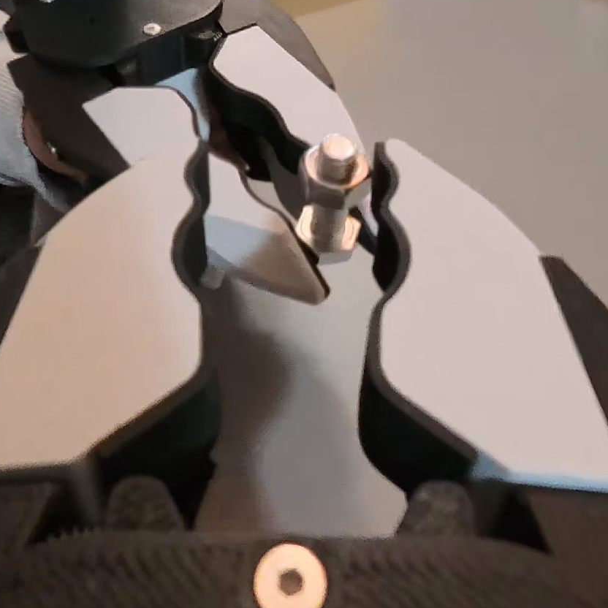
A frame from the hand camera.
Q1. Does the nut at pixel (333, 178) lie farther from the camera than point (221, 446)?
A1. No

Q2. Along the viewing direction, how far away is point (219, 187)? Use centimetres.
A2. Roughly 15.9 cm.

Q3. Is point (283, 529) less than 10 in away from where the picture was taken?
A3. Yes

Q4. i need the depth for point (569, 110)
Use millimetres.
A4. It's 350 mm away.

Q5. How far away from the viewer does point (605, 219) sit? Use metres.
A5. Maybe 0.285 m.

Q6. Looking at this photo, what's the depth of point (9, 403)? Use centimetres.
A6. Somewhere near 7.3 cm.

